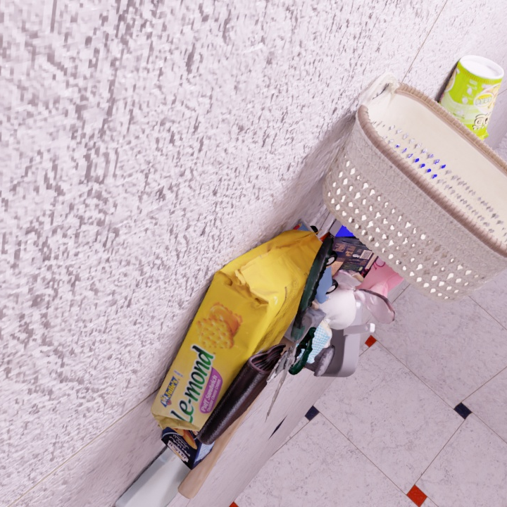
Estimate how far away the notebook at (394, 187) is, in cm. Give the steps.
Endpoints: (344, 144), (446, 233)
Real size ≈ 21.0 cm
Apparent size = √((446 − 344)² + (233 − 144)²) = 135 px
Focal length ≈ 650 px
Depth = focal length × real size / apparent size = 650 × 21.0 / 135 = 101.1 cm
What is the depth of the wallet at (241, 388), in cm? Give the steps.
Endpoints: (276, 344), (207, 444)
Real size ≈ 13.0 cm
Apparent size = √((276 − 207)² + (444 − 344)²) = 121 px
Depth = focal length × real size / apparent size = 650 × 13.0 / 121 = 69.8 cm
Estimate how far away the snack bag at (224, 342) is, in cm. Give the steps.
Endpoints: (285, 231), (189, 430)
Real size ≈ 24.7 cm
Apparent size = √((285 − 189)² + (430 − 231)²) = 221 px
Depth = focal length × real size / apparent size = 650 × 24.7 / 221 = 72.6 cm
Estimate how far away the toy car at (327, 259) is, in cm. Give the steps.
Endpoints: (302, 219), (317, 300)
Real size ≈ 10.5 cm
Apparent size = √((317 − 302)² + (300 − 219)²) = 82 px
Depth = focal length × real size / apparent size = 650 × 10.5 / 82 = 83.2 cm
